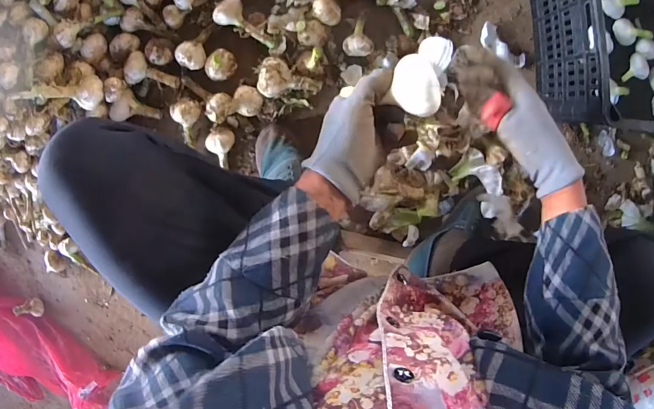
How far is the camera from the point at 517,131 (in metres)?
0.313

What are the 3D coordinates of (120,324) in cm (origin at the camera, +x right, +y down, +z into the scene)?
(-55.2, 33.0, 86.3)

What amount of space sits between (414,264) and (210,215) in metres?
0.365

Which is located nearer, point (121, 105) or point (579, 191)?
point (579, 191)

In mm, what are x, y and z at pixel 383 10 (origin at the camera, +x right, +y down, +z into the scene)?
(103, -349, 606)

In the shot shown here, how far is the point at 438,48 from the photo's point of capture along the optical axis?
30.8 centimetres

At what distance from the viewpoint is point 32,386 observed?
1030 mm

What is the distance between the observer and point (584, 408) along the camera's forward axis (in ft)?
0.534

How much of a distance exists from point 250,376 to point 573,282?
294 millimetres

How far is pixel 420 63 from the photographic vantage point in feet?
1.054

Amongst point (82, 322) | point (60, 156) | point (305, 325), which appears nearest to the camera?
point (60, 156)

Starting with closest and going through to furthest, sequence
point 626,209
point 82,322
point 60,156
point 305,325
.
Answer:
point 60,156
point 305,325
point 626,209
point 82,322

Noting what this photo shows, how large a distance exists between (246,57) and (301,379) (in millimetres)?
569

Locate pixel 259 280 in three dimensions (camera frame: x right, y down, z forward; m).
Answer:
(-0.058, 0.066, 0.317)

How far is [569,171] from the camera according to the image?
298mm

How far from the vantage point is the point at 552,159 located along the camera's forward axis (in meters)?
0.300

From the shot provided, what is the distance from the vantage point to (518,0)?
57.3 centimetres

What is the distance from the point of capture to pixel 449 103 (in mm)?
623

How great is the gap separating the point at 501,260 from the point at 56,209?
613mm

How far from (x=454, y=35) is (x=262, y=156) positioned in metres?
0.416

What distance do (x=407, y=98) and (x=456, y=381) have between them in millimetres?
243

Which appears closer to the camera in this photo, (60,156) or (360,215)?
(60,156)
